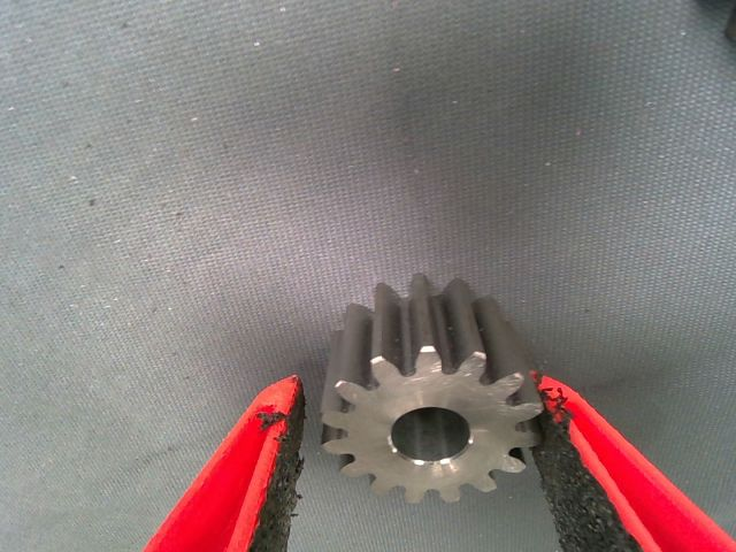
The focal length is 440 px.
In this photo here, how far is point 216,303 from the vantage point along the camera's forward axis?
0.327 ft

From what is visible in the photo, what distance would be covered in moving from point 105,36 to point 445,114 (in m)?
0.059

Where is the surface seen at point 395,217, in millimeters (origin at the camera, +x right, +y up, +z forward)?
(4, 11, 91)

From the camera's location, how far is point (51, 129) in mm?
80

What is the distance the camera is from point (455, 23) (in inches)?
2.86

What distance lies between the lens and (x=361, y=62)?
0.076m

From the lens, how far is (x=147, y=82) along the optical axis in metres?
0.076

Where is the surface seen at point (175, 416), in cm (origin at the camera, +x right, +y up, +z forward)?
(-5.3, -3.9, 11.7)

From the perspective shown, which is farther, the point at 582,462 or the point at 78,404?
the point at 78,404

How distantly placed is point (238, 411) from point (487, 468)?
0.216ft

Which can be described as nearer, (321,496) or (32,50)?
(32,50)

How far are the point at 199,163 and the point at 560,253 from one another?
7.6 cm

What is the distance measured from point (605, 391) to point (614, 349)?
0.047 ft

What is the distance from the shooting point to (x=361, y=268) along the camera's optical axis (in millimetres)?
96

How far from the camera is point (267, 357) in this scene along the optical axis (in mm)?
108

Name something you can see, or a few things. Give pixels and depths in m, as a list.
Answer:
- small spur gear (429, 397): 0.077 m

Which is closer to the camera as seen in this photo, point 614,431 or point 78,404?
point 614,431

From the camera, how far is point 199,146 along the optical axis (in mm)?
82
